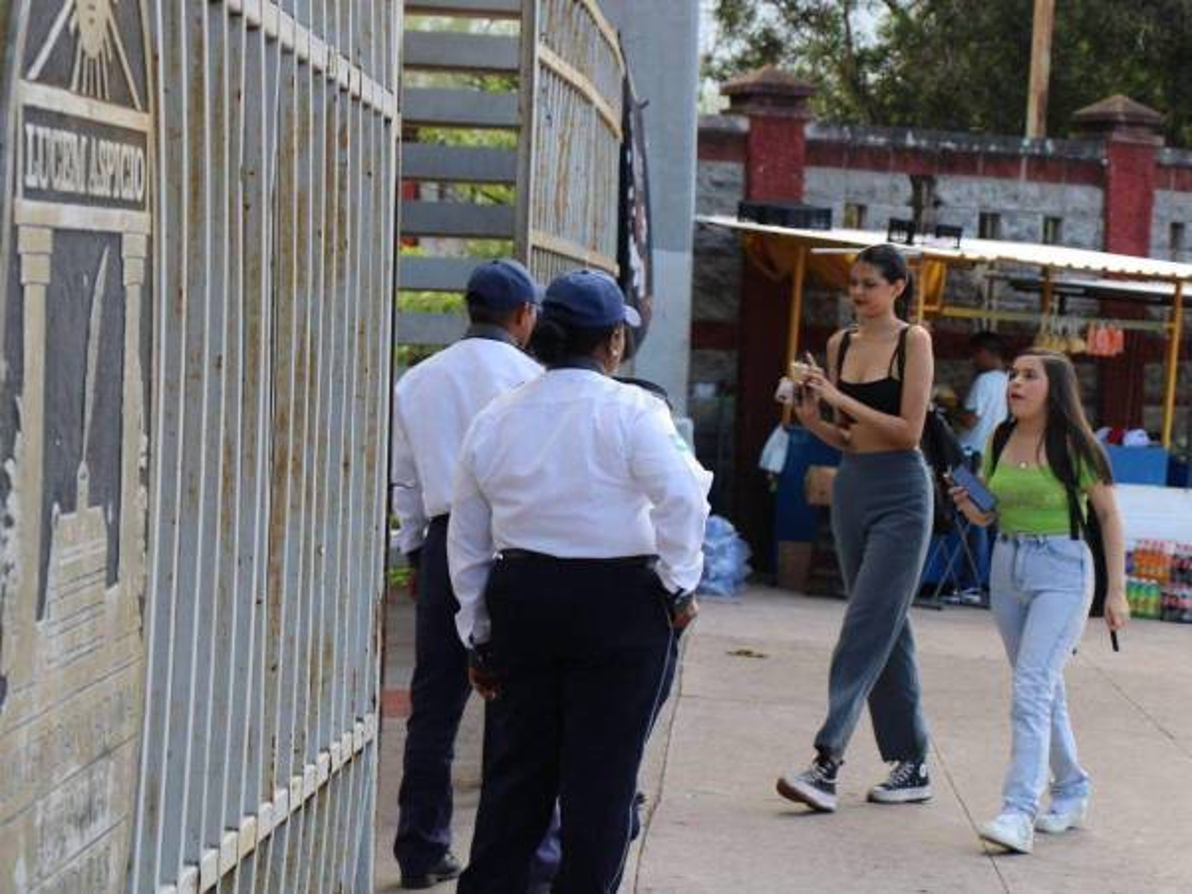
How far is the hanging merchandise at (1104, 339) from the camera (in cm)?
1682.8
